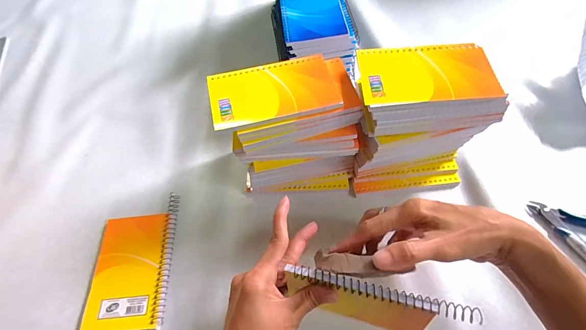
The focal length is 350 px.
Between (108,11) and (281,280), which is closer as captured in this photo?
(281,280)

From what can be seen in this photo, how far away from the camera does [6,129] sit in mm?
543

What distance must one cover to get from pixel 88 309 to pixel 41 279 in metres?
0.083

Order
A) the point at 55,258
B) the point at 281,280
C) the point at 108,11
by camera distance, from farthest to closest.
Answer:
the point at 108,11, the point at 55,258, the point at 281,280

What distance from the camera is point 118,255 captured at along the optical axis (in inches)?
15.83

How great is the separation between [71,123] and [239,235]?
1.095ft

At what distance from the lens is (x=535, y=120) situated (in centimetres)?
48.1

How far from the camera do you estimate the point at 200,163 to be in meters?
0.483

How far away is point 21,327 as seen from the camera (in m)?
0.381

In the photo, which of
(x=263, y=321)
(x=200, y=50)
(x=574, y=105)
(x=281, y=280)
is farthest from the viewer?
(x=200, y=50)

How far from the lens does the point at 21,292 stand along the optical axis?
15.58 inches

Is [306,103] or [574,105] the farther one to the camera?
[574,105]

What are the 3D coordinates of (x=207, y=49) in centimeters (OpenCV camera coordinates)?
(-15.2, -20.5, 62.0)

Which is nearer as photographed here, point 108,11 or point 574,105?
point 574,105

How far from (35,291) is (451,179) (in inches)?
20.07

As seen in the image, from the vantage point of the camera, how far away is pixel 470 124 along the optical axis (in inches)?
14.06

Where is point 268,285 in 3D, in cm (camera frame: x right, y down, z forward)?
(-2.1, 10.2, 29.4)

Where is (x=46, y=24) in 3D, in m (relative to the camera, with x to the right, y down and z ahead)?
(-0.495, -0.282, 0.698)

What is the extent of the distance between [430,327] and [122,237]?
1.158ft

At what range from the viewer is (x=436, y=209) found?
29.9 cm

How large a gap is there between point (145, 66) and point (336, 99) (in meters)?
0.394

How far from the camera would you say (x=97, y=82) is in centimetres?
57.7

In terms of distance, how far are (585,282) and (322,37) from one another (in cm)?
35.5
